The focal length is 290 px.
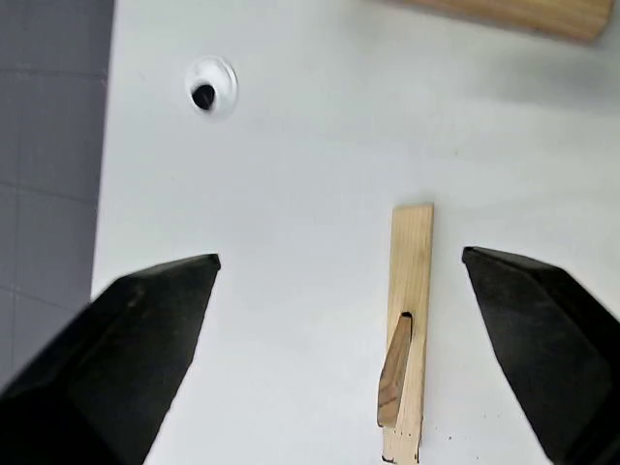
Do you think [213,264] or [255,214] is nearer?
[213,264]

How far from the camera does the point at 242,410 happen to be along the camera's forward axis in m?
0.337

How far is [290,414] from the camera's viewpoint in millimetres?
324

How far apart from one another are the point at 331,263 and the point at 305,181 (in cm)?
8.9

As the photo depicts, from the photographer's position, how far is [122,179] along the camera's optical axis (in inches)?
13.70

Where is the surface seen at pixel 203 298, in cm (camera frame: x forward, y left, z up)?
(9.0, 3.8, -1.6)

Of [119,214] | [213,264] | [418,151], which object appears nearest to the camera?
[213,264]

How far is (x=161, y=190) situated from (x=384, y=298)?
27.8 cm

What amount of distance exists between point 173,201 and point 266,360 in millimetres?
210

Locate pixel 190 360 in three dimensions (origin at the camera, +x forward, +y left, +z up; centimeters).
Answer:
(8.3, 3.9, -3.2)

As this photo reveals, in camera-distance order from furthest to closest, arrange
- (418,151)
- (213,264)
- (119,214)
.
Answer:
(119,214) > (418,151) > (213,264)

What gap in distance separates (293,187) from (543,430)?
27.2 cm

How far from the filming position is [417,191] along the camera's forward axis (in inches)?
10.80

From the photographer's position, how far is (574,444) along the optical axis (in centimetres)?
5.8

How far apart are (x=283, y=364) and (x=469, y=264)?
0.271 metres

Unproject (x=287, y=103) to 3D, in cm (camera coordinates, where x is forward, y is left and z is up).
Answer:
(29.7, 4.0, 14.6)

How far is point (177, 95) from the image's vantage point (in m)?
0.321

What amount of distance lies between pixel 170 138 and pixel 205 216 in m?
0.096

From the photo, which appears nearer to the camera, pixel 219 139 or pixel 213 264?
pixel 213 264

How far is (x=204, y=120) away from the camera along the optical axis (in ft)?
1.045

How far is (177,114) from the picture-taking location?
324 millimetres

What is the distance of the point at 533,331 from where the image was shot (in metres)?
0.068
